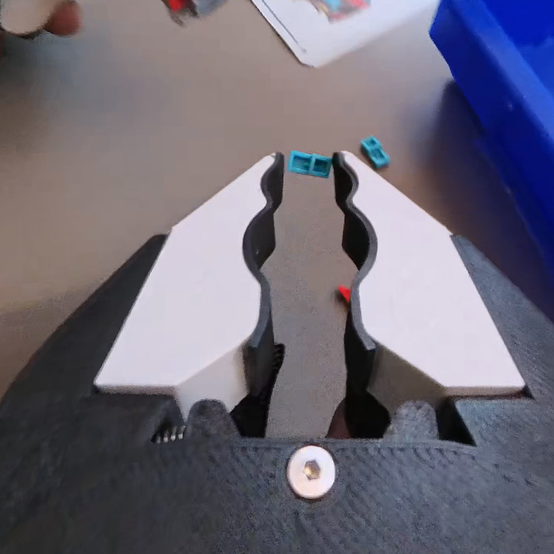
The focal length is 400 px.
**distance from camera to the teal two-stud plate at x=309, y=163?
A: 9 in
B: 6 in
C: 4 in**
B

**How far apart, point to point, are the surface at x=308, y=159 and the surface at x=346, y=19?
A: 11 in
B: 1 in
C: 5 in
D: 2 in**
C

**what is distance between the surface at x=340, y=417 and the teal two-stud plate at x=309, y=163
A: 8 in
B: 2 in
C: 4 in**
C

